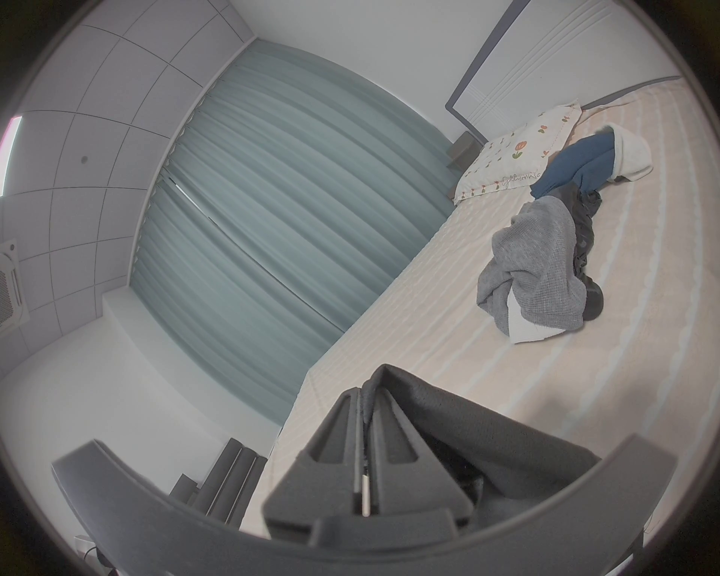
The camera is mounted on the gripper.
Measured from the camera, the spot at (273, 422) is 2019 millimetres away.
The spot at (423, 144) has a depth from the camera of 1196 millimetres.
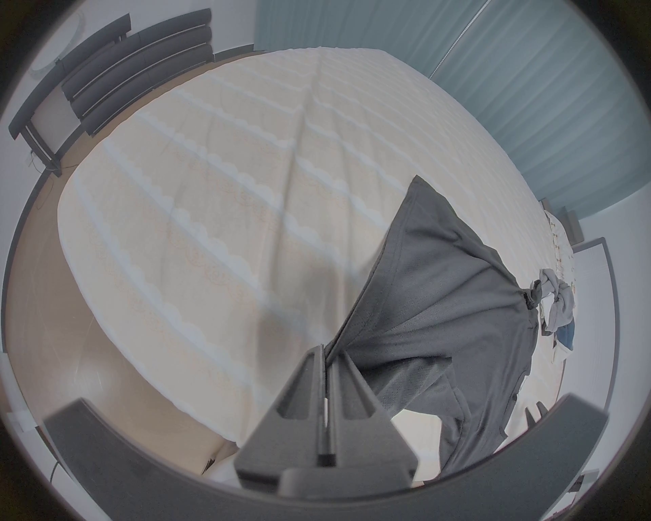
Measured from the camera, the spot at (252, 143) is 192 millimetres away.
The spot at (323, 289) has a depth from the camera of 170 millimetres.
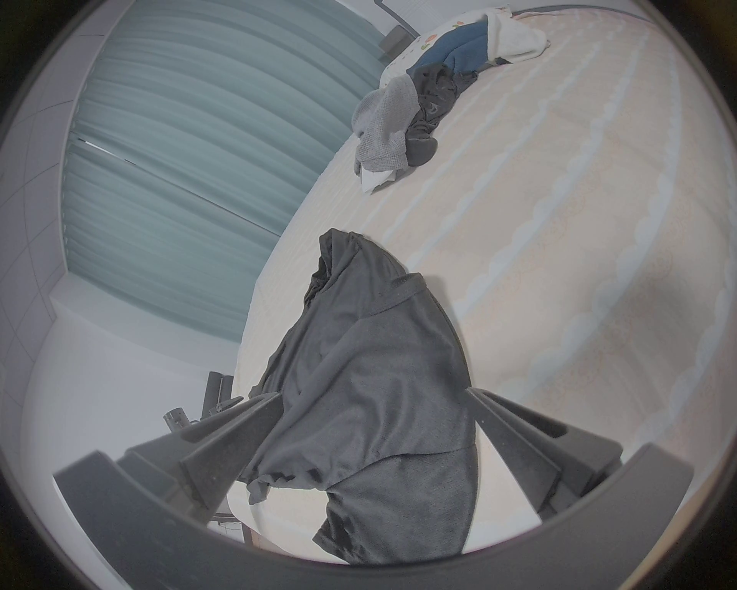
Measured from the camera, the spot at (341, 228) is 409 millimetres away.
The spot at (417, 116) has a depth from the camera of 263 millimetres.
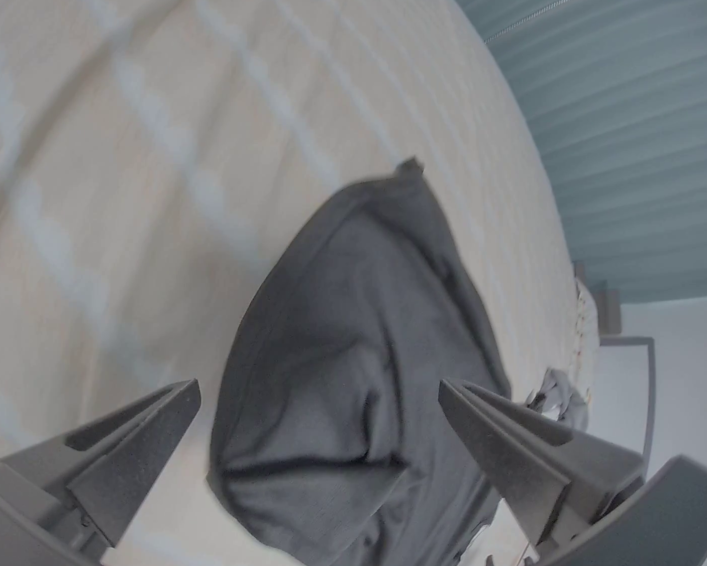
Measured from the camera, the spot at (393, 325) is 193 millimetres away.
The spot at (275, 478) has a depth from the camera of 125 millimetres.
